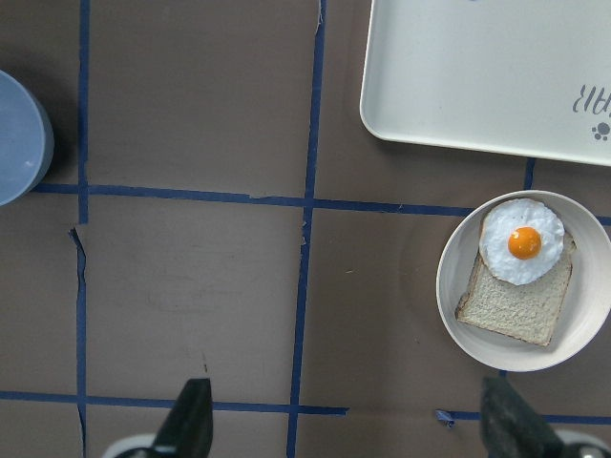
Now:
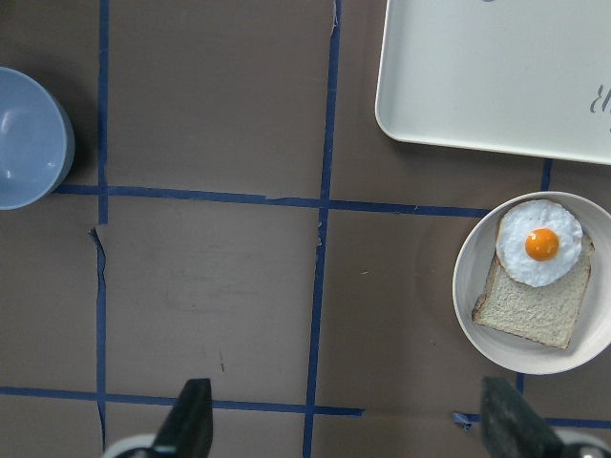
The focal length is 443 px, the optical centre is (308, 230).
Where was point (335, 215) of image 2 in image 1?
[320, 214]
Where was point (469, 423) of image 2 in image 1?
[452, 420]
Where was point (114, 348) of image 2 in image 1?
[95, 350]
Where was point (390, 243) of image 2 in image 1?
[375, 242]
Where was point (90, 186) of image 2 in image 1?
[69, 185]
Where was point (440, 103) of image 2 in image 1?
[424, 102]
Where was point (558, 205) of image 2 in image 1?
[541, 204]
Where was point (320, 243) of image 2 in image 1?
[304, 242]
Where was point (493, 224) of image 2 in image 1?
[476, 223]
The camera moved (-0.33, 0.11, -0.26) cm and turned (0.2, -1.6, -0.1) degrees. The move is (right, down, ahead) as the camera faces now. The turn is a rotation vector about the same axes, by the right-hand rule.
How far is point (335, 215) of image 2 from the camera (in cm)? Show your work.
Same point in image 1: (320, 214)
Lens distortion: small
Without the rotation = (320, 214) rotated by (-0.2, 1.6, 0.1) degrees = (332, 216)
Disparity in x = 332 − 335 = -3 px, too small to triangulate
Estimated depth ≈ 48.5 cm
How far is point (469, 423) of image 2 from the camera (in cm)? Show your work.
Same point in image 1: (452, 420)
Lens distortion: small
Without the rotation = (452, 420) rotated by (-0.2, 1.6, 0.1) degrees = (466, 424)
Disparity in x = 466 − 469 = -3 px, too small to triangulate
Estimated depth ≈ 51.3 cm
